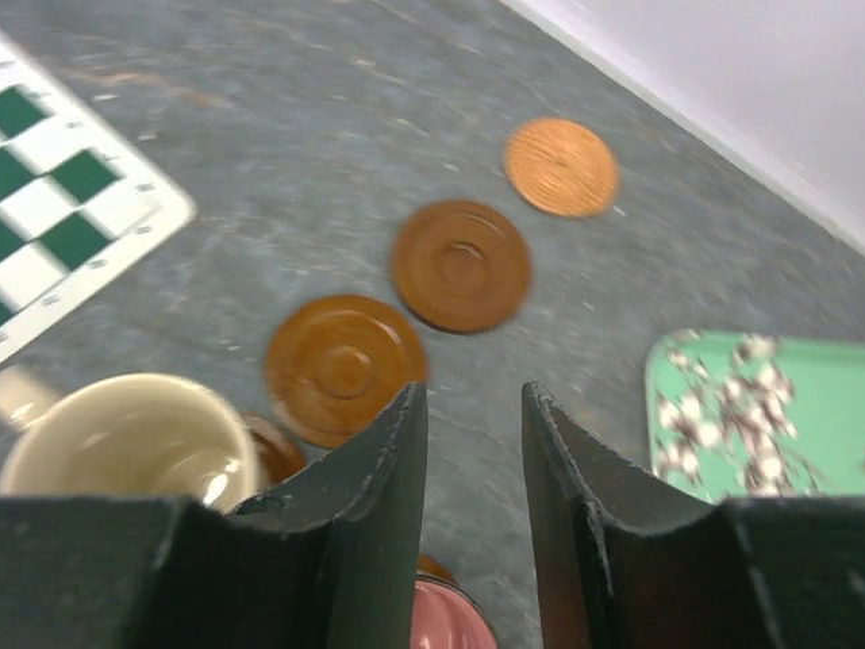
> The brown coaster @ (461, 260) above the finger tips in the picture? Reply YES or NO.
YES.
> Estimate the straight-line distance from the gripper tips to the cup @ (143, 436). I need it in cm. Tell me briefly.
approx 21.4 cm
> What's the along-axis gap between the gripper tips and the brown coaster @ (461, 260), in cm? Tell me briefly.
Close to 24.3 cm.
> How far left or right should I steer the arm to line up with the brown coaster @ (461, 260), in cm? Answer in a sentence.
That's 1.4 cm left.
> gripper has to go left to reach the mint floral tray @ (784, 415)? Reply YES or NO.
NO
